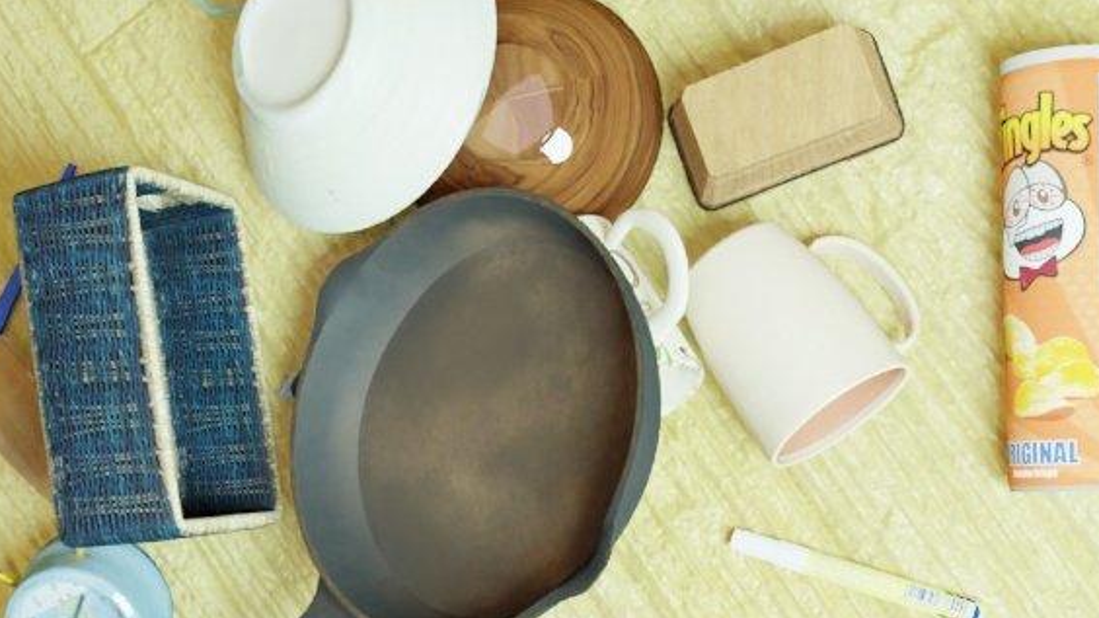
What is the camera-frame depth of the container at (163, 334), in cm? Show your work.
Edges: (120, 168), (170, 540)
Actual size across the line of sight ≈ 19.9 cm
Size in pixels = √((170 - 120)² + (540 - 168)²) = 375 px
Focal length ≈ 1790 px
Distance = focal length × actual size / size in pixels = 1790 × 19.9 / 375 = 95.0 cm
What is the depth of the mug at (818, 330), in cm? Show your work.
Edges: (736, 231), (865, 422)
Actual size across the line of sight ≈ 11.7 cm
Size in pixels = √((865 - 736)² + (422 - 231)²) = 230 px
Distance = focal length × actual size / size in pixels = 1790 × 11.7 / 230 = 91.1 cm
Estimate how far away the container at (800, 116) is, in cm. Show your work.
Edges: (679, 155), (888, 75)
Actual size across the line of sight ≈ 11.4 cm
Size in pixels = √((888 - 679)² + (155 - 75)²) = 224 px
Distance = focal length × actual size / size in pixels = 1790 × 11.4 / 224 = 91.1 cm
